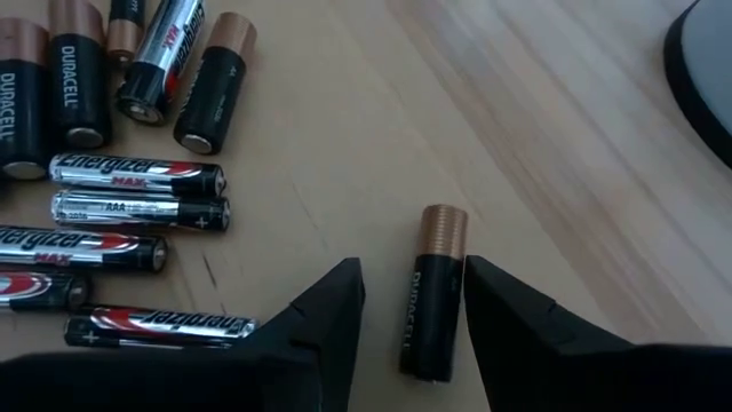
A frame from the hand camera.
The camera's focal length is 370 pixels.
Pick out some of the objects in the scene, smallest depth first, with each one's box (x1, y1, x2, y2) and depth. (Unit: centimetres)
1. black copper battery: [0, 271, 92, 312]; 8.7 cm
2. black copper battery: [64, 306, 258, 349]; 8.8 cm
3. black copper battery: [0, 225, 168, 272]; 9.2 cm
4. black copper battery: [51, 190, 230, 231]; 9.6 cm
5. black copper battery: [0, 18, 56, 180]; 9.7 cm
6. gray round object: [3, 161, 46, 181]; 9.9 cm
7. black copper battery: [49, 153, 226, 197]; 9.9 cm
8. black copper battery: [400, 205, 468, 382]; 10.1 cm
9. black copper battery: [49, 0, 112, 149]; 10.2 cm
10. gray round object: [65, 127, 104, 149]; 10.5 cm
11. black copper battery: [174, 13, 257, 154]; 10.9 cm
12. black copper battery: [117, 0, 205, 125]; 10.9 cm
13. gray round object: [181, 134, 213, 154]; 11.1 cm
14. black copper battery: [106, 0, 146, 69]; 12.1 cm
15. gray round object: [663, 0, 732, 167]; 15.8 cm

